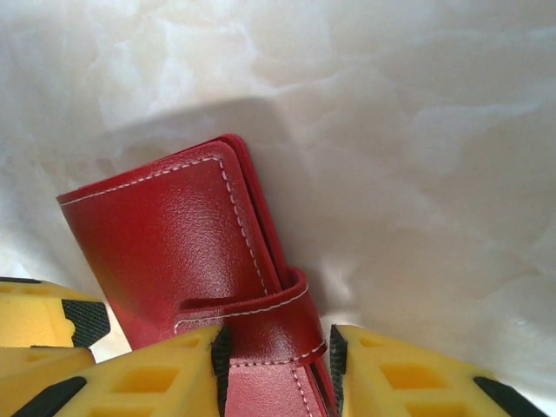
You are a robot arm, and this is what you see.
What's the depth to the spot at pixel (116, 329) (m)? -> 0.163 m
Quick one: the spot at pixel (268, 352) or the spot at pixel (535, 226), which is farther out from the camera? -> the spot at pixel (268, 352)
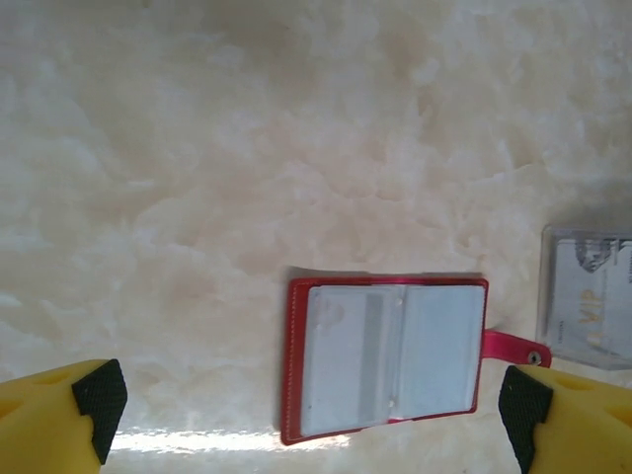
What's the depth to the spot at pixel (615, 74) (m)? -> 0.330 m
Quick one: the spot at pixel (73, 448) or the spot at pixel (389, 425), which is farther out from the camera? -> the spot at pixel (389, 425)
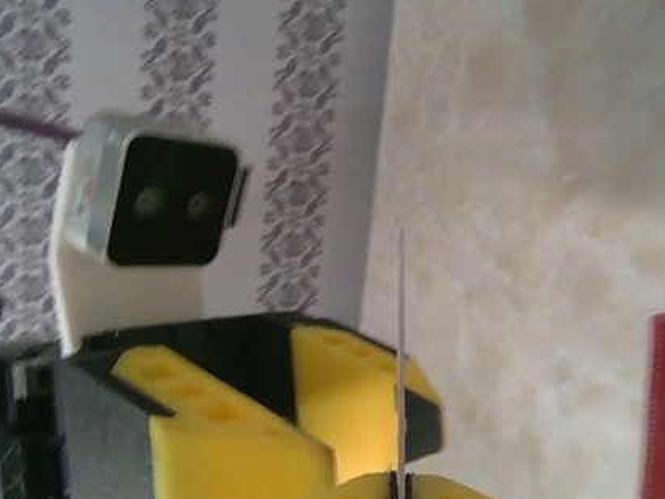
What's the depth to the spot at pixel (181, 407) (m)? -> 0.143 m
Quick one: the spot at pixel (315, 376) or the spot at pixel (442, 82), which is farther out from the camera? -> the spot at pixel (442, 82)
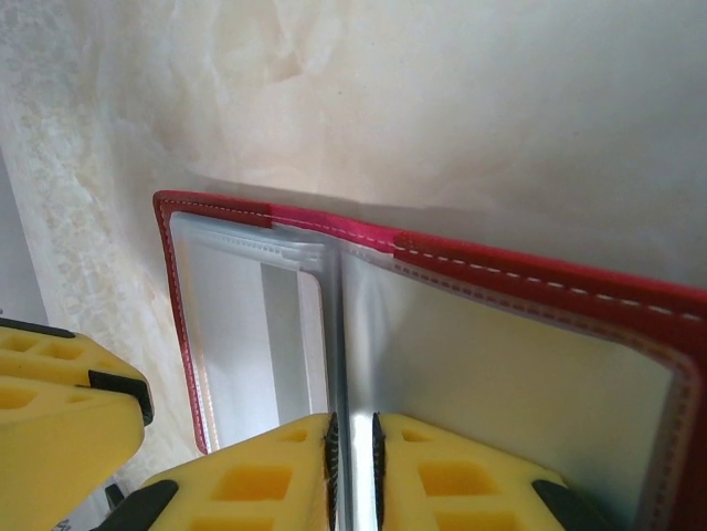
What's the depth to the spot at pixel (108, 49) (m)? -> 0.166 m
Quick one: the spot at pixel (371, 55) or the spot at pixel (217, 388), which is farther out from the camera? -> the spot at pixel (217, 388)
